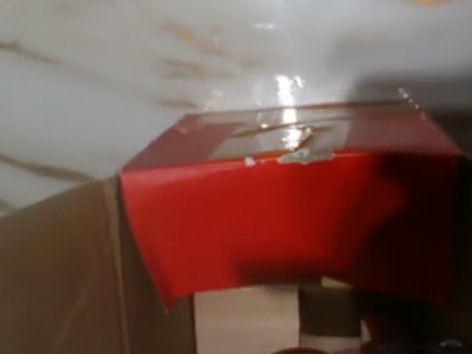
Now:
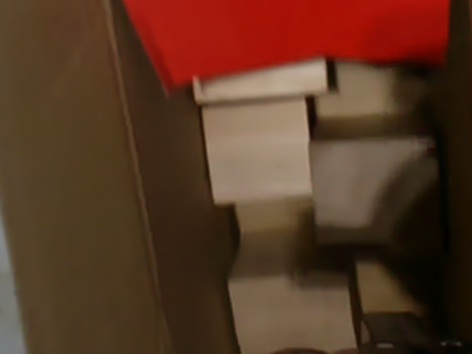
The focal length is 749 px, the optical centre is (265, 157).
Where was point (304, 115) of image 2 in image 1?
[296, 305]
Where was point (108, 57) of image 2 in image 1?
[112, 282]
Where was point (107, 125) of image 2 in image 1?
[106, 353]
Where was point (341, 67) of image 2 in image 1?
hidden
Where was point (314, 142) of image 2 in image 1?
[306, 327]
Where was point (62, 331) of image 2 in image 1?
out of view
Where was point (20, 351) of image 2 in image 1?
out of view
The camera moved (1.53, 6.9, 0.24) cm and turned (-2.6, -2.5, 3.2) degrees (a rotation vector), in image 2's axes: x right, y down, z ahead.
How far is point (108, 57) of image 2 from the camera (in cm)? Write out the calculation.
Match in image 1: (112, 282)
Lens distortion: small
With the camera's turn undone = (112, 282) rotated by (2.6, 2.5, -3.2) degrees = (153, 254)
Disparity in y = 254 - 57 = 197 px
Pixels from centre = 254 - 157 = 97 px
Depth = (focal length × move down - pixels from centre × move ahead) / disparity = (749 × 6.9 - 97 × 0.24) / 197 = (5168.1 - 23.28) / 197 = 5144.82 / 197 = 26.1 cm
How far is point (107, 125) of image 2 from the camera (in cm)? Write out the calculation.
Match in image 1: (106, 353)
Lens distortion: small
With the camera's turn undone = (106, 353) rotated by (2.6, 2.5, -3.2) degrees = (151, 323)
Disparity in y = 323 - 125 = 198 px
Pixels from centre = 323 - 157 = 166 px
Depth = (focal length × move down - pixels from centre × move ahead) / disparity = (749 × 6.9 - 166 × 0.24) / 198 = (5168.1 - 39.84) / 198 = 5128.26 / 198 = 25.9 cm
